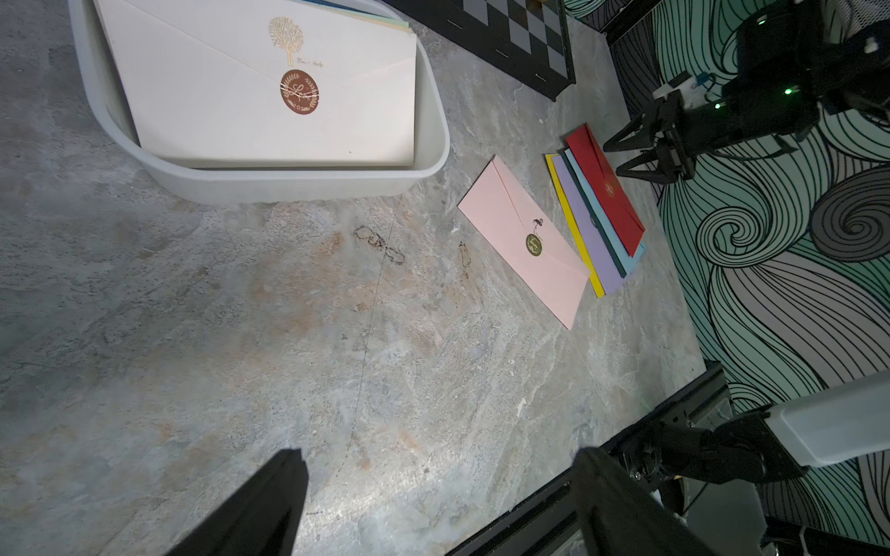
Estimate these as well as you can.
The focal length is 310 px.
How far is the pink envelope at x=524, y=240 from where the picture was taken? I need it in mm.
Around 420 millimeters.
Within 50 millimeters, is the end effector aimed at the white storage box at x=289, y=185? Return a boolean.
False
You're looking through the wrist camera. How would you move to aim straight at the cream envelope at x=269, y=96? I need it in mm.
Left: 131 millimeters, up: 100 millimeters.
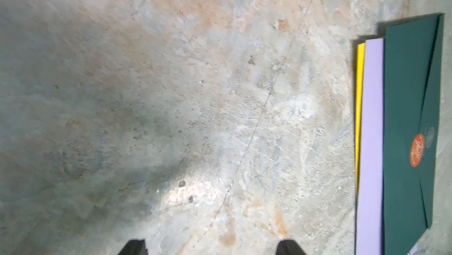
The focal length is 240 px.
How far is the yellow envelope at x=358, y=117 from where the picture was taken? I need it in mm.
Around 189 millimeters.
